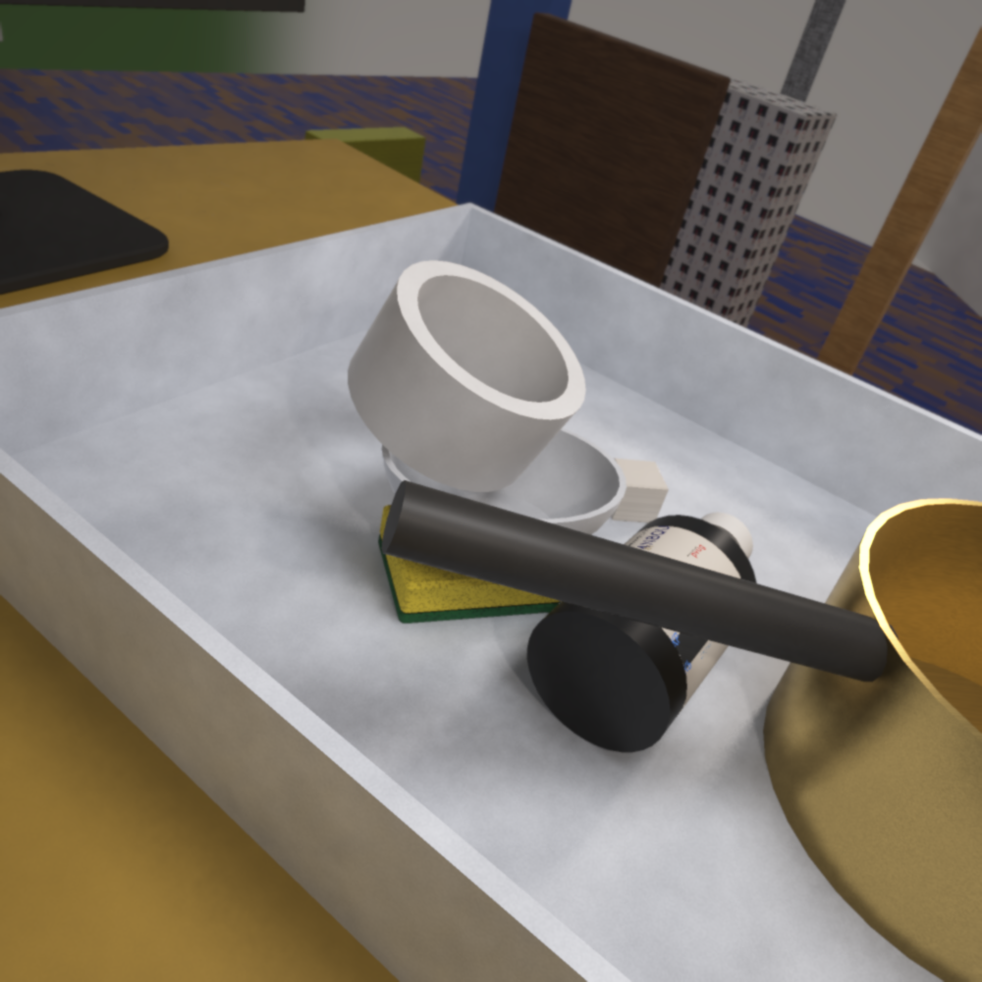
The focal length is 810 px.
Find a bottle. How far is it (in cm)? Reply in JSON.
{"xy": [629, 660], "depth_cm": 29.5}
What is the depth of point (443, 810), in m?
0.291
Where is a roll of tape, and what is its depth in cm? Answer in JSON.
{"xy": [448, 401], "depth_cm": 31.8}
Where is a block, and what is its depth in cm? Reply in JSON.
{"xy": [640, 491], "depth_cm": 43.7}
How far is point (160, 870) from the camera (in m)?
0.259
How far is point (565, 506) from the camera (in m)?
0.388
